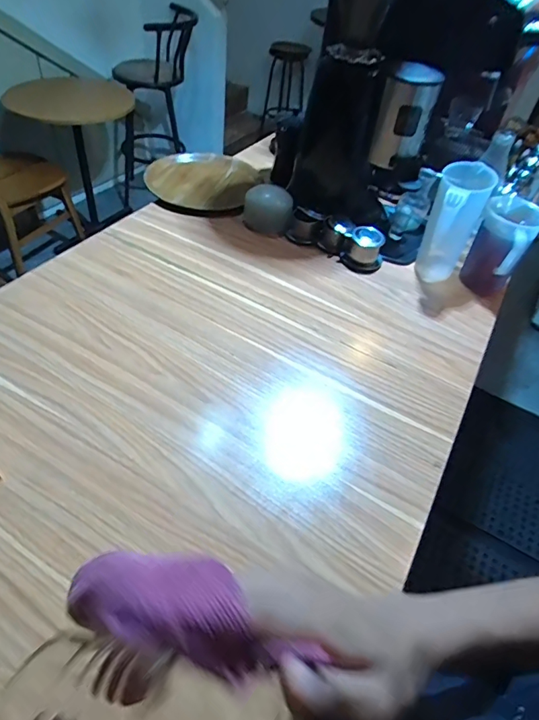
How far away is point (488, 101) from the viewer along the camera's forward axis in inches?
44.32

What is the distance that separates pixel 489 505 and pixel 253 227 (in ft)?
4.821

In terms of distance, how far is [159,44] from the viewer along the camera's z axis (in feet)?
7.731

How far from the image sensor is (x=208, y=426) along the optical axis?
0.669m

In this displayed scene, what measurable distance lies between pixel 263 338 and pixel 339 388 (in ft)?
0.549

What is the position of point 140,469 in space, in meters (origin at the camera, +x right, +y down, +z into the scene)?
(-0.174, 0.147, 0.612)

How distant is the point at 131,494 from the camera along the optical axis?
1.917 ft

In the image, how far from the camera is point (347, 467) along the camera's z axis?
646mm

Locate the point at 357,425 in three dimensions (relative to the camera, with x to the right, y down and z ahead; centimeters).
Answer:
(13.7, 10.1, 70.1)

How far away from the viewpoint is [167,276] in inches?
35.37

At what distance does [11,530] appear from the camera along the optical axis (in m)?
0.538

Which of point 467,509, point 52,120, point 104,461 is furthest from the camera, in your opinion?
point 52,120

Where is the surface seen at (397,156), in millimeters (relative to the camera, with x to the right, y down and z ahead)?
(266, -422, 941)

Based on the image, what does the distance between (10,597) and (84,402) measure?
0.871 ft

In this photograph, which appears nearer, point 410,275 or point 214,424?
point 214,424

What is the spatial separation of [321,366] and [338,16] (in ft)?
2.255

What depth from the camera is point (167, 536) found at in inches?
21.87

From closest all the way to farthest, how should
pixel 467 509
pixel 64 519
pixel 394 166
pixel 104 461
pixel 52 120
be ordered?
pixel 64 519, pixel 104 461, pixel 394 166, pixel 467 509, pixel 52 120

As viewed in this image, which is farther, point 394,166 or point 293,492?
point 394,166

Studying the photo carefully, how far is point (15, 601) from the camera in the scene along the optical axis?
0.489 meters

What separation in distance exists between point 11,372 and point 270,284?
49.3 centimetres

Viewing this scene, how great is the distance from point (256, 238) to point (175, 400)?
0.492 meters

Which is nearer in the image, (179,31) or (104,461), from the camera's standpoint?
(104,461)
